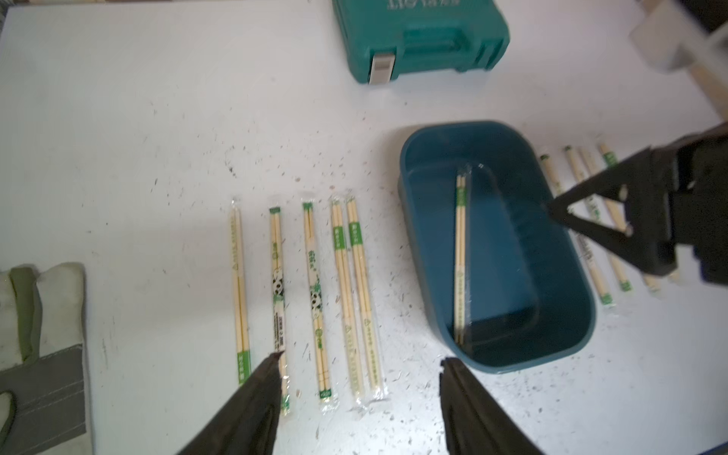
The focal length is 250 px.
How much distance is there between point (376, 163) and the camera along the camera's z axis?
34.6cm

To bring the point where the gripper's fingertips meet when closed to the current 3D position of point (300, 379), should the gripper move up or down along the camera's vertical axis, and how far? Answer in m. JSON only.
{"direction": "down", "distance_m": 0.096}

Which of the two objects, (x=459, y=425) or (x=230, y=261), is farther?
(x=230, y=261)

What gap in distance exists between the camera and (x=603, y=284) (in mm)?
322

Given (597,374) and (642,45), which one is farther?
(642,45)

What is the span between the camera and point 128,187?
0.302m

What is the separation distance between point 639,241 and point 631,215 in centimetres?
1.5

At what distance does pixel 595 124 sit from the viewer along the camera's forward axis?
1.321 ft

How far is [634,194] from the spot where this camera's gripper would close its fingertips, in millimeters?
184

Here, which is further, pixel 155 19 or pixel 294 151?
pixel 155 19

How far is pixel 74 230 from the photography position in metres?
0.281

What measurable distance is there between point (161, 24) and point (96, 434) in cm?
49.3

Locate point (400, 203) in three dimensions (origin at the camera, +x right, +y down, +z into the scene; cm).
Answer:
(4.8, -2.8, 32.9)

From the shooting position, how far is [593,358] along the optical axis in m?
0.294

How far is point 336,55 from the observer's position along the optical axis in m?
0.398

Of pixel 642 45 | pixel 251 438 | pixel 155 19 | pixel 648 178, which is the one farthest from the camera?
pixel 642 45

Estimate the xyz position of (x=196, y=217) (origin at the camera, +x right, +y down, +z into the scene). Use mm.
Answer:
(-198, -10, 300)

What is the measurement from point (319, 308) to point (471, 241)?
20.1 cm

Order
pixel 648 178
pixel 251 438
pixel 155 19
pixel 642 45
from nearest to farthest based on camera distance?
pixel 251 438
pixel 648 178
pixel 155 19
pixel 642 45

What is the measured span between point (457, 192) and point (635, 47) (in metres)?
0.483

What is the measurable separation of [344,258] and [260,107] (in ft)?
0.771

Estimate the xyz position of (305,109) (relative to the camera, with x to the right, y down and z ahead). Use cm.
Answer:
(-8.2, -15.6, 36.2)

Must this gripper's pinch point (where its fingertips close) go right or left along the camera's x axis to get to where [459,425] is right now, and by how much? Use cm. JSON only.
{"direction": "right", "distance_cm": 3.1}

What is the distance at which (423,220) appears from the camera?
0.323 metres

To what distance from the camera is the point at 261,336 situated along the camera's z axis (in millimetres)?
268

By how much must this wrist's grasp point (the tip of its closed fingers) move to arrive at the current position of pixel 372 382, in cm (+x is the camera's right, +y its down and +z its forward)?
(1.0, 10.2, 16.8)

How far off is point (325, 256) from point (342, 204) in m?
0.065
